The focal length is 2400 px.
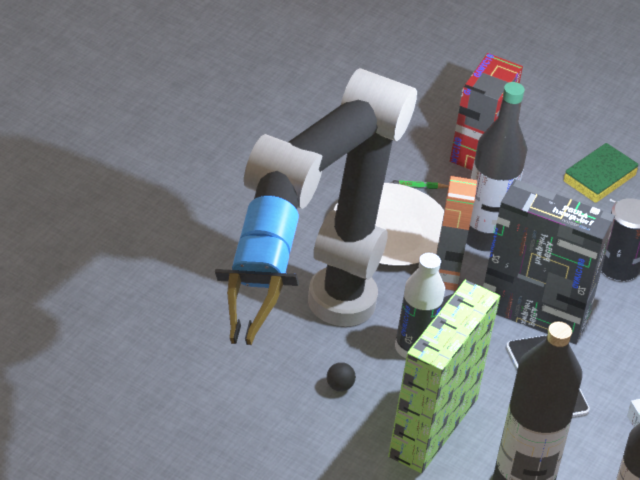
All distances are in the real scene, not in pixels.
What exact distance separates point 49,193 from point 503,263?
72.2cm

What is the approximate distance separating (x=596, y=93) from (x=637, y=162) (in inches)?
6.97

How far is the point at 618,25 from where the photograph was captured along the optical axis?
4.189 m

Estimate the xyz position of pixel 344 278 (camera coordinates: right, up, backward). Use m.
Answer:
(0.036, -0.057, -3.546)

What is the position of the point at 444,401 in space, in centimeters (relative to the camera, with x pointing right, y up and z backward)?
(17.3, -22.4, -333.1)

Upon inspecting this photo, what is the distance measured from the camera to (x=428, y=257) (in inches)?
136.00

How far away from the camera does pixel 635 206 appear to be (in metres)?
3.666

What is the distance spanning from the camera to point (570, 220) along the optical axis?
347.9 cm

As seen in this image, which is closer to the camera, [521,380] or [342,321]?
[521,380]

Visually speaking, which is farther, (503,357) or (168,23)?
(168,23)

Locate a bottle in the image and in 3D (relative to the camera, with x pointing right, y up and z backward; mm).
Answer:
(419, 302), at (144, -90, -3470)

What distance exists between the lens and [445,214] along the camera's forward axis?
140.29 inches

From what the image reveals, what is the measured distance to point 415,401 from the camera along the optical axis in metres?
3.311

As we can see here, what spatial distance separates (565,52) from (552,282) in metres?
0.691

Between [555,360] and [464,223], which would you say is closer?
[555,360]

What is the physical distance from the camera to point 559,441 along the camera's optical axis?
3289mm

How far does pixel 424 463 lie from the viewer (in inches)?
133.07

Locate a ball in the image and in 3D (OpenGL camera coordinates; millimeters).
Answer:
(341, 377), at (31, -199, -3463)

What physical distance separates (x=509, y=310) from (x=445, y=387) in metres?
0.353
